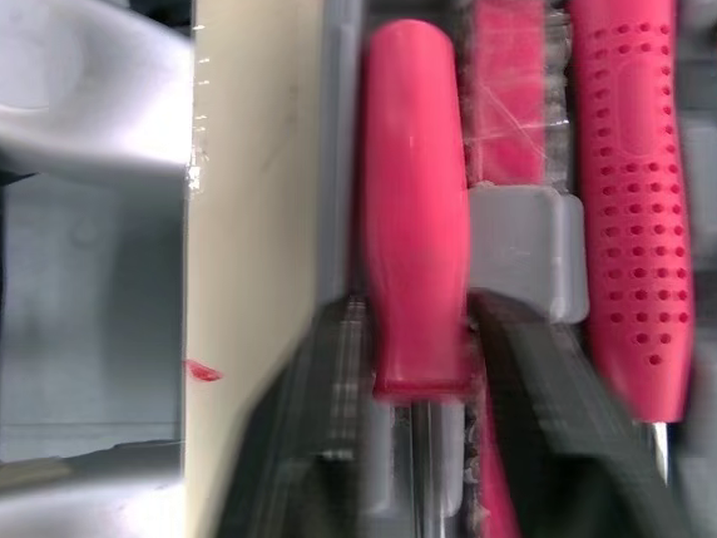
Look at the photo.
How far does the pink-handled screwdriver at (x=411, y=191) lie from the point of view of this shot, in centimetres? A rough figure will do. 9 centimetres
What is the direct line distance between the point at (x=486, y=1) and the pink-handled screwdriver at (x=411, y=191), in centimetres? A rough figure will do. 5 centimetres
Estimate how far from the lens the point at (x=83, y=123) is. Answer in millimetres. 223 millimetres
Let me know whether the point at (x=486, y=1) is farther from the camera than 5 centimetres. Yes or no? yes
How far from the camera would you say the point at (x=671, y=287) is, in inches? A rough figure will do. 4 inches
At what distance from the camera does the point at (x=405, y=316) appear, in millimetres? 91 millimetres
